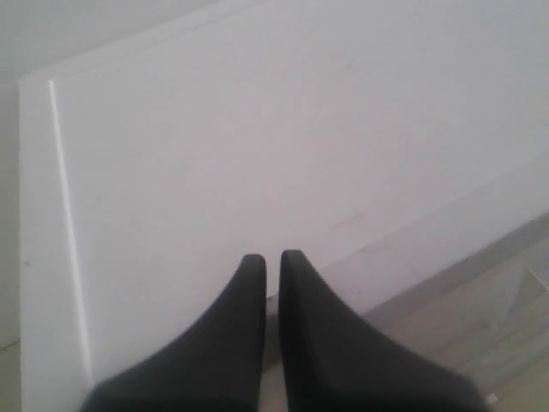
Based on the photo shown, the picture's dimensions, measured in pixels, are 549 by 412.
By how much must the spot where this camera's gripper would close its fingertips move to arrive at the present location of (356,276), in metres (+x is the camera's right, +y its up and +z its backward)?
(0.025, 0.003, -0.016)

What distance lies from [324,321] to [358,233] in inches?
3.01

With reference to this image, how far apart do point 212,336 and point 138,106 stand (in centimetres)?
19.1

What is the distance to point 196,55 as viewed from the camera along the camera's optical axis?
26.8 cm

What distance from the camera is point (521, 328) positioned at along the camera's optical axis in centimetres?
22.0

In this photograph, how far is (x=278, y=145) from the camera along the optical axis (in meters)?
0.194

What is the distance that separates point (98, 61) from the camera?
28.1cm

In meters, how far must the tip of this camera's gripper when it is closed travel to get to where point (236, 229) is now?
0.049

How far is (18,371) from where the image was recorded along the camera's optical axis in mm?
134

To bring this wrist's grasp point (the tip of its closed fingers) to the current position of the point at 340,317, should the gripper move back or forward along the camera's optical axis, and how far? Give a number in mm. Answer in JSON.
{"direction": "back", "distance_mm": 39}

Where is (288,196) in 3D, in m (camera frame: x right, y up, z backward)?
(0.006, -0.004, -0.170)

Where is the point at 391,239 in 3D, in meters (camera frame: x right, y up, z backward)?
(0.040, -0.018, -0.143)

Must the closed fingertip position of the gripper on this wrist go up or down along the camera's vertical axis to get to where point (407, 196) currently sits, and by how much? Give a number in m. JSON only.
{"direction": "up", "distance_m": 0.028}

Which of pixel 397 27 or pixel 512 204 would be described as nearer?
pixel 512 204

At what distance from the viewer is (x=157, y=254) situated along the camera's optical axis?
6.34 inches

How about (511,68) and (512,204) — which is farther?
(511,68)

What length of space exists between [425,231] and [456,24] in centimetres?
15.0

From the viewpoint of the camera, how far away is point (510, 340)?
223 mm

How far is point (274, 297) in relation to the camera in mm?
137

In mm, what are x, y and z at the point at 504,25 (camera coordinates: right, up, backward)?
(123, 86, -227)

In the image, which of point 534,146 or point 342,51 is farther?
point 342,51

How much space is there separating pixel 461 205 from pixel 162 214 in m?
0.115

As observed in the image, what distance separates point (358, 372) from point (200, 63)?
23.3cm

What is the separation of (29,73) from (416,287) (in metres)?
0.274

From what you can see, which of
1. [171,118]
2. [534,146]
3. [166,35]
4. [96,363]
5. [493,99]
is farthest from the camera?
[166,35]

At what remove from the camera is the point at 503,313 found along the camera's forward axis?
203mm

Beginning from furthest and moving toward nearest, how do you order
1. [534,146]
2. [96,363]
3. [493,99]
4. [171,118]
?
[171,118] > [493,99] > [534,146] > [96,363]
